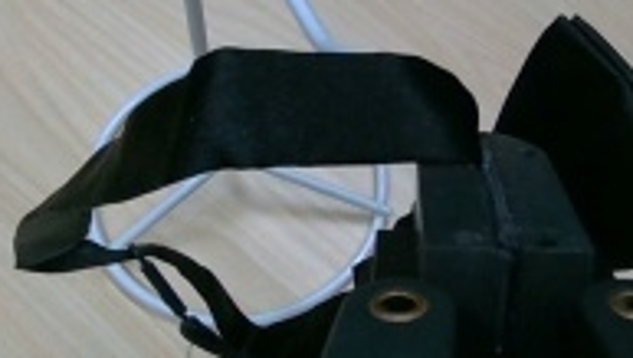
the camera and pixel column 388, row 139 more than 0.05 meters apart? Write 1 for yes and 0 for no.
1
How far off is pixel column 388, row 139 from pixel column 63, row 313?
0.251 meters
In three-dimensional space, how far apart are pixel column 247, row 293 and pixel column 342, row 274?
0.041 meters
Please tell me the depth of pixel column 241, row 44 as seen from the camera.
0.375 meters
what is distance of pixel column 342, row 274 to the camera
0.315 meters
Compared with pixel column 109, row 41, is pixel column 510, row 290 farther from the camera? Write 1 for yes and 0 for no.
0
